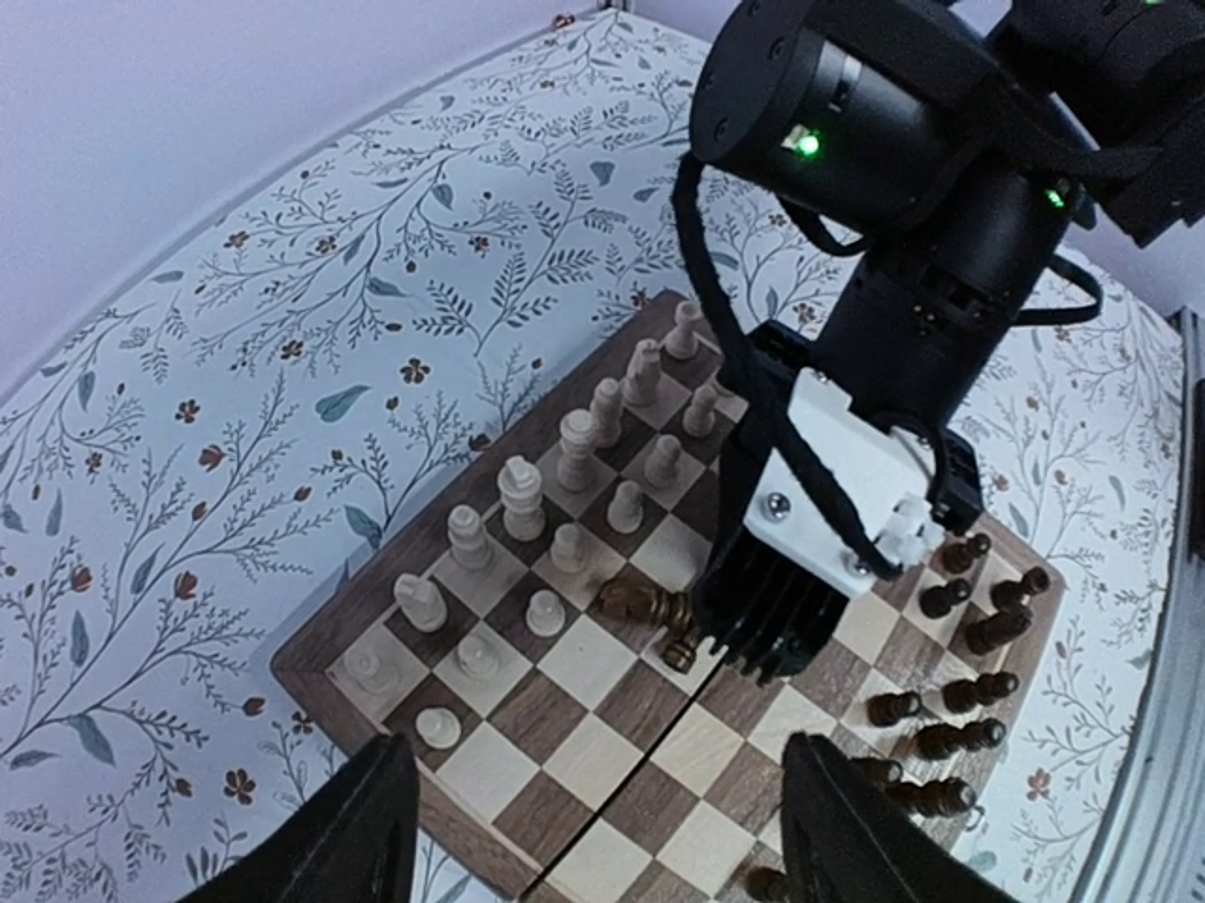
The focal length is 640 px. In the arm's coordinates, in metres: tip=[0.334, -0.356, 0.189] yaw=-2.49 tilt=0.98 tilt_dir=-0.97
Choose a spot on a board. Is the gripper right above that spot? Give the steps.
Board: pixel (609, 776)
Spot straight below the gripper: (566, 777)
Offset right in the image ~ 0.016 m
Offset up in the image ~ 0.000 m
Image right, in the arm's axes = (cos(yaw), sin(yaw)) = (cos(-2.49), sin(-2.49)) = (-0.795, -0.606)
Image up, in the arm's axes = (-sin(yaw), cos(yaw)) = (0.606, -0.795)
Move = offset right * image right + offset up * image up = 0.016 * (-0.795, -0.606) + 0.000 * (0.606, -0.795) = (-0.013, -0.010) m
New position = tip + move = (0.334, -0.356) + (-0.013, -0.010) = (0.321, -0.366) m
Distance to move = sqrt((-0.013)**2 + (-0.010)**2) = 0.016 m
Lined up (within 0.02 m)? 0.016 < 0.02, so yes
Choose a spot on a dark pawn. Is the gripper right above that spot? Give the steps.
Dark pawn: pixel (961, 695)
Spot straight below the gripper: (566, 777)
Offset right in the image ~ 0.175 m
Offset up in the image ~ 0.023 m
Image right, in the arm's axes = (cos(yaw), sin(yaw)) = (cos(-2.49), sin(-2.49)) = (-0.795, -0.606)
Image up, in the arm's axes = (-sin(yaw), cos(yaw)) = (0.606, -0.795)
Move = offset right * image right + offset up * image up = 0.175 * (-0.795, -0.606) + 0.023 * (0.606, -0.795) = (-0.125, -0.124) m
New position = tip + move = (0.334, -0.356) + (-0.125, -0.124) = (0.209, -0.480) m
Distance to move = sqrt((-0.125)**2 + (-0.124)**2) = 0.176 m
Lined up (within 0.02 m)? 0.176 >= 0.02, so no
